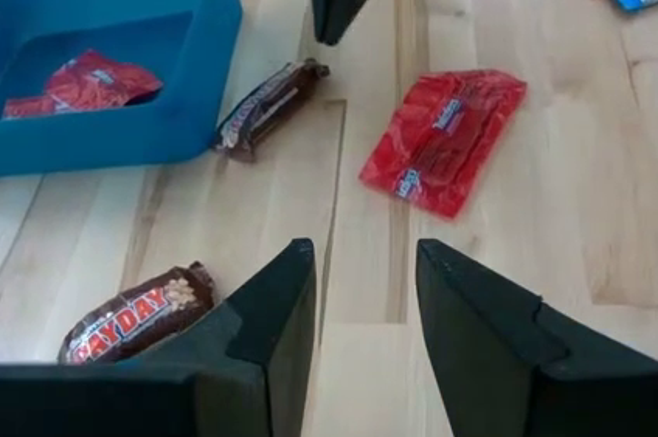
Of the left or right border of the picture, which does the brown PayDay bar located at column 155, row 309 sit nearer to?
left
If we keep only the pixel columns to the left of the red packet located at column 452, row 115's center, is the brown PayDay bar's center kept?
yes
